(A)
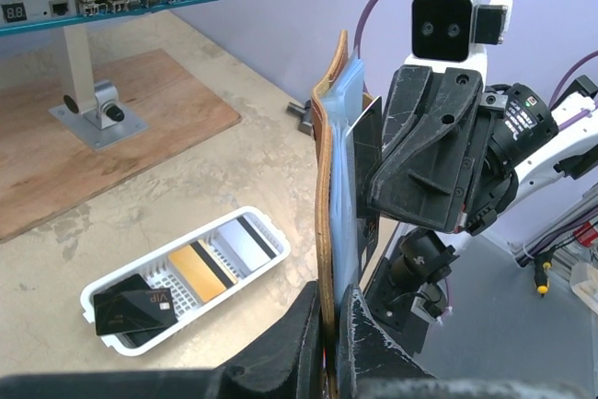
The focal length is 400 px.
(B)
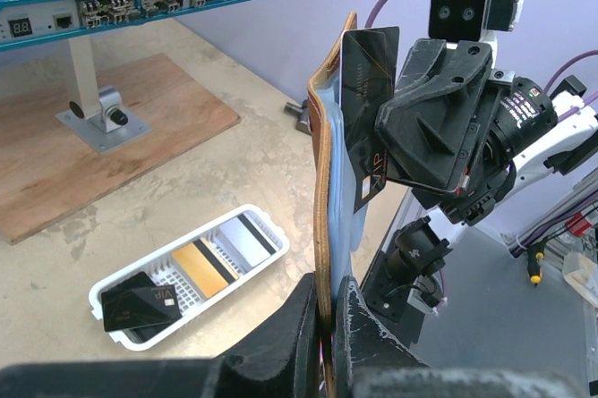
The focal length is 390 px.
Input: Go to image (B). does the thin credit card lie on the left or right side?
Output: left
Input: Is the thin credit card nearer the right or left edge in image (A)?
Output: left
